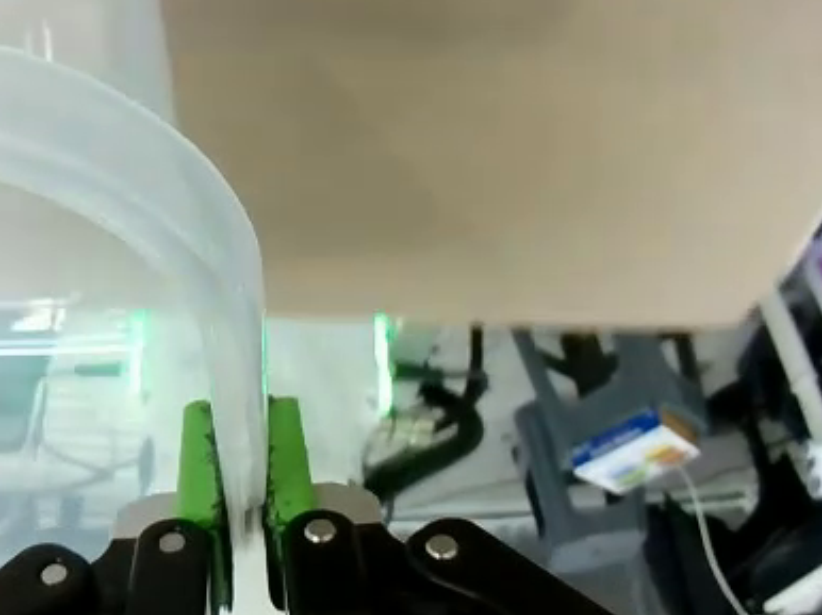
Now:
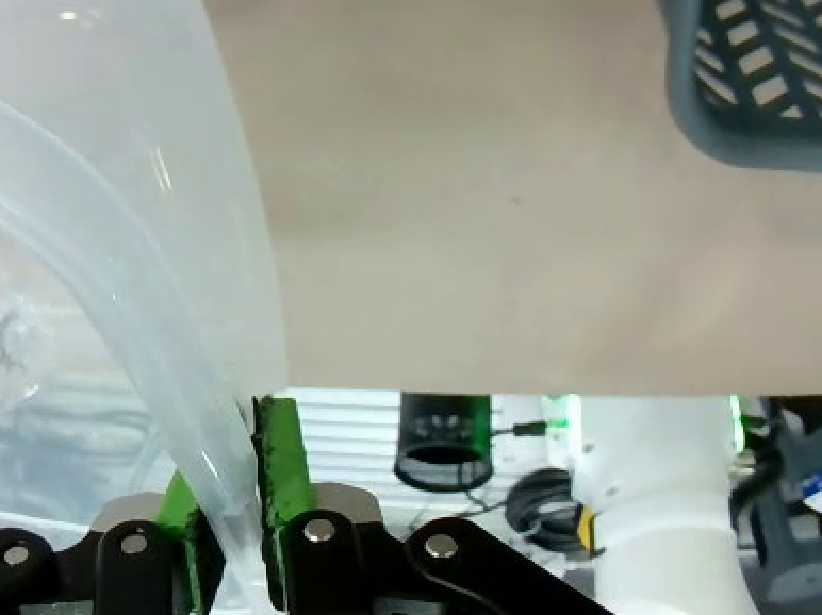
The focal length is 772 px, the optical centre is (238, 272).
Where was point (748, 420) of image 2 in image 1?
[414, 357]
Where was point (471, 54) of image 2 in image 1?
out of view
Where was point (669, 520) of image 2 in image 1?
hidden
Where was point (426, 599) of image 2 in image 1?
on the gripper
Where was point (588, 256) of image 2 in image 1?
out of view
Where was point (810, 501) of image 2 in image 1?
[581, 470]
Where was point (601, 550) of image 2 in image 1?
hidden
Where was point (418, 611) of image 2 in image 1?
on the gripper
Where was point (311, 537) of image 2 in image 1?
on the gripper
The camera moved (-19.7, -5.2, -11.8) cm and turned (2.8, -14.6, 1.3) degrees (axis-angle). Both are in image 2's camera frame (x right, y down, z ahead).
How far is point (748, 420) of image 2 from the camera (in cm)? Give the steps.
Same point in image 1: (414, 357)
Lens distortion: too large to triangulate
Estimated depth ≈ 52.0 cm
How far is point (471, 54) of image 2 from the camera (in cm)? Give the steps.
Same point in image 1: out of view, so can't triangulate
Estimated depth ≈ 27.4 cm
